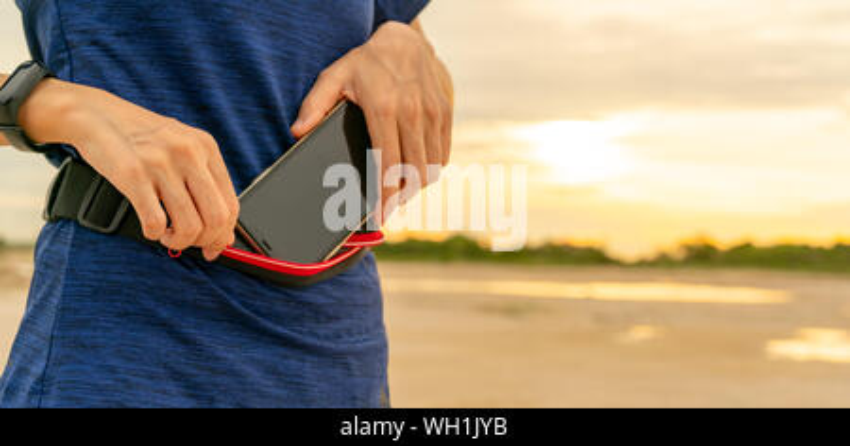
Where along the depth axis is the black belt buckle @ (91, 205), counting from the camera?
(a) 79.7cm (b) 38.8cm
(a)
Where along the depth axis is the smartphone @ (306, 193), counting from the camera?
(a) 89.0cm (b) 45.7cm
(a)
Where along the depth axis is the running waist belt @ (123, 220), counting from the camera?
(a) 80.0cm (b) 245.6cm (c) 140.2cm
(a)
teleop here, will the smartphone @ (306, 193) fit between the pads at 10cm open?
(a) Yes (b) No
(a)
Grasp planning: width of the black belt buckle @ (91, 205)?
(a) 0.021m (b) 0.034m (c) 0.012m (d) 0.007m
(b)
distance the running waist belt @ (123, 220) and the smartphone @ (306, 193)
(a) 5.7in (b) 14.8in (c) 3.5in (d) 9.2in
(a)
